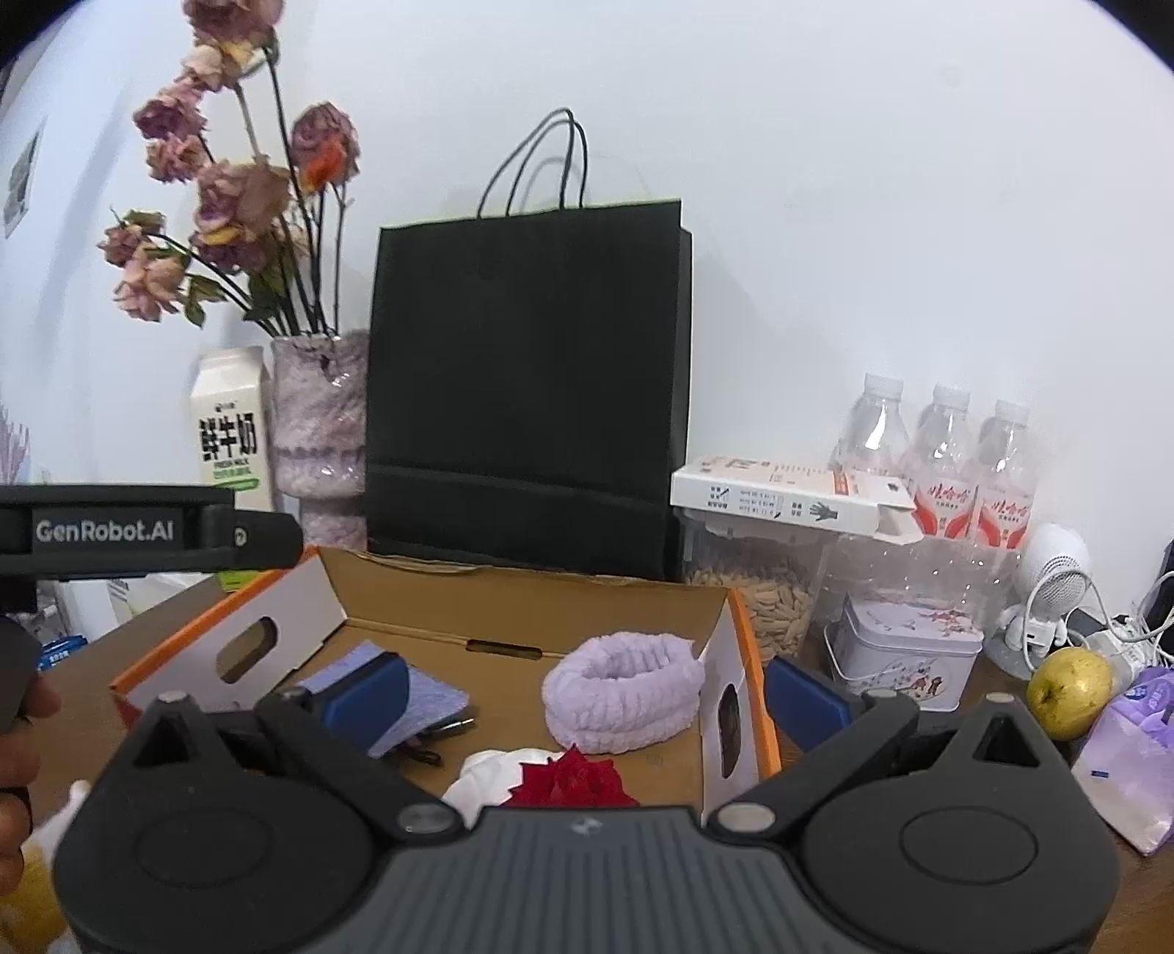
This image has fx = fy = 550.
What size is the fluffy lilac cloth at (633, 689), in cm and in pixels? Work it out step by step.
Actual size ≈ 9.2 cm
Edges: (545, 707), (703, 676)
Size in the image = √((703 − 545)² + (707 − 676)²) = 161 px
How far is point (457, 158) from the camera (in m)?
0.433
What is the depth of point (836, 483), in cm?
33.0
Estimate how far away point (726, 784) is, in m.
0.244
